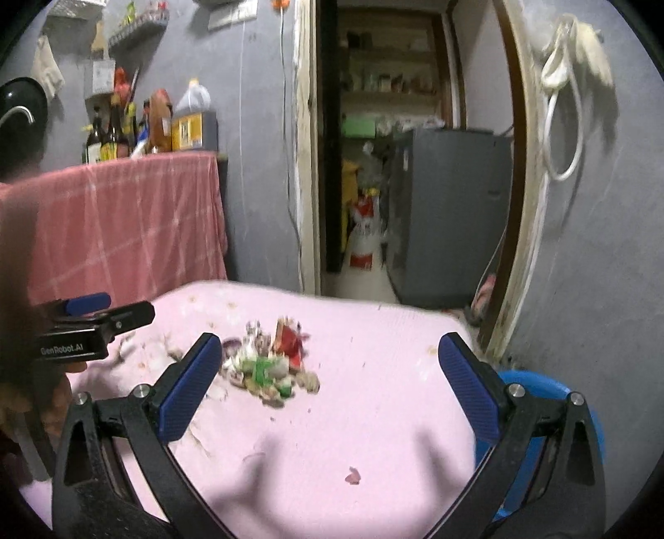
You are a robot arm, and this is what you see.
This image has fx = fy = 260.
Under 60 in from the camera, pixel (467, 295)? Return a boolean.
True
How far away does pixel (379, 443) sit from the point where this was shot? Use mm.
~148 mm.
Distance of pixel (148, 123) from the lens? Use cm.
~48.5 cm.
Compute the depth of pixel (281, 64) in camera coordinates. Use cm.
~53.1 cm.
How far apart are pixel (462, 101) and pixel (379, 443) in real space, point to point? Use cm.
~192.4 cm.
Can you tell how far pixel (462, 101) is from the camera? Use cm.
~131.0 cm.
